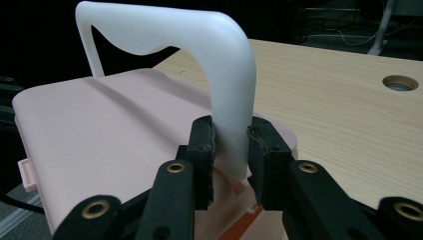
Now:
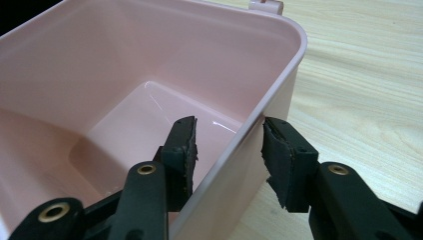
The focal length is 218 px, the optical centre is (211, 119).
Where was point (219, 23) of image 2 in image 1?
hidden
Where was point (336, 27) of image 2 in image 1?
[340, 112]
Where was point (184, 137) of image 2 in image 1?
on the gripper
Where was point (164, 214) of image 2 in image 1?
on the gripper
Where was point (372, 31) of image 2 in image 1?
[370, 118]
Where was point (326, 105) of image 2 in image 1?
hidden
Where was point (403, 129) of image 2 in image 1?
hidden
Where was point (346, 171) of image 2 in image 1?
on the gripper
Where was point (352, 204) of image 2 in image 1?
on the gripper
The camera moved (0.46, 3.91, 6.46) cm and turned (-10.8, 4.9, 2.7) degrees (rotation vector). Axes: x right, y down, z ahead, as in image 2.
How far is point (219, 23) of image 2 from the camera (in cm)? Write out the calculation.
Same point in image 1: hidden, so can't triangulate
Depth ≈ 17.5 cm
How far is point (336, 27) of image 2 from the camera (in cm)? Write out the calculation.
Same point in image 1: (340, 112)
Lens distortion: small
Corrected for the turn = (340, 112) rotated by (10.8, -4.9, -2.7) degrees = (317, 66)
Parallax in y = 66 − 27 = 39 px
Pixels from centre = 66 − 119 = -53 px
Depth = (focal length × move down − pixels from centre × move ahead) ÷ parallax = (218 × 3.91 − (-53) × 6.46) ÷ 39 = (852.38 − (-342.38)) ÷ 39 = 1194.76 ÷ 39 = 30.6 cm
